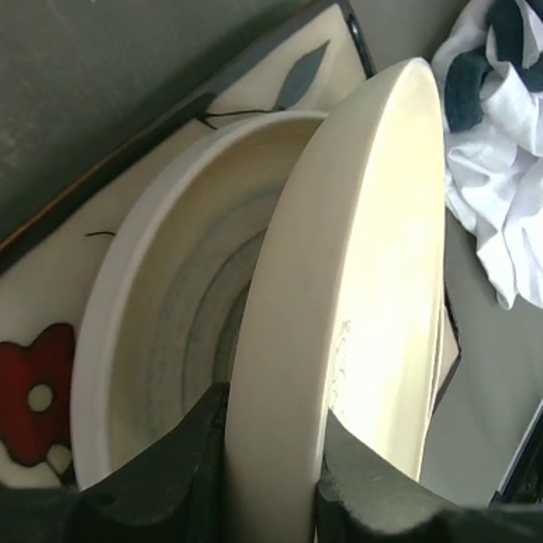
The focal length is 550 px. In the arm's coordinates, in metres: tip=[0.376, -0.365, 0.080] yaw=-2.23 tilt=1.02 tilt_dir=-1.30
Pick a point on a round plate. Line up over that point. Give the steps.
Round plate: at (322, 366)
Where the gripper would land: (187, 378)
Error right in the picture ~ -0.032 m, ignoring height (the point only appears right of the landing spot because of the viewpoint)
Error up in the picture ~ 0.020 m
Picture right, in the arm's axes = (cos(yaw), sin(yaw)) = (cos(-2.23), sin(-2.23)) = (-0.612, -0.790)
Picture up, in the arm's axes = (-sin(yaw), cos(yaw)) = (0.790, -0.612)
Move = error right * picture right + error up * picture up = -0.032 * (-0.612, -0.790) + 0.020 * (0.790, -0.612) = (0.035, 0.013) m
Target = tip + move = (0.376, -0.365) + (0.035, 0.013) = (0.411, -0.352) m
Length of the move = sqrt(0.035**2 + 0.013**2) = 0.037 m
Lined up before the move (within 0.02 m)? 0.037 >= 0.02, so no
